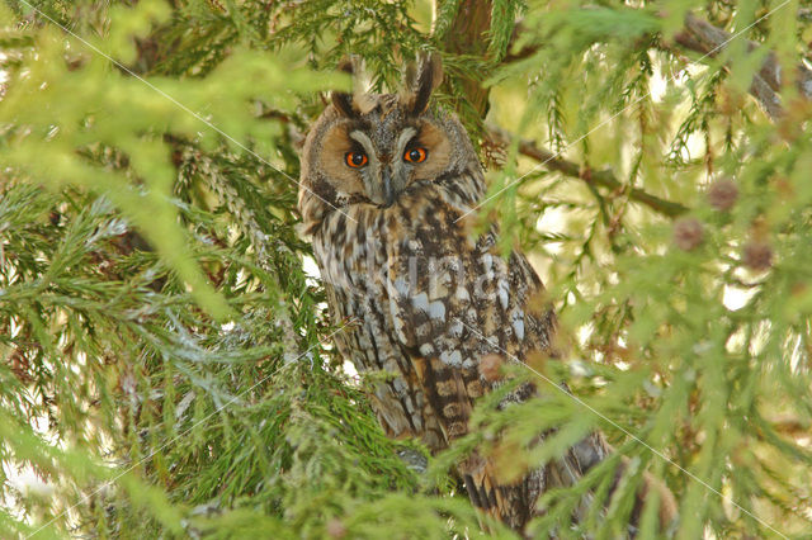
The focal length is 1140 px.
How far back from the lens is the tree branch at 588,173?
Approximately 28.5 in.
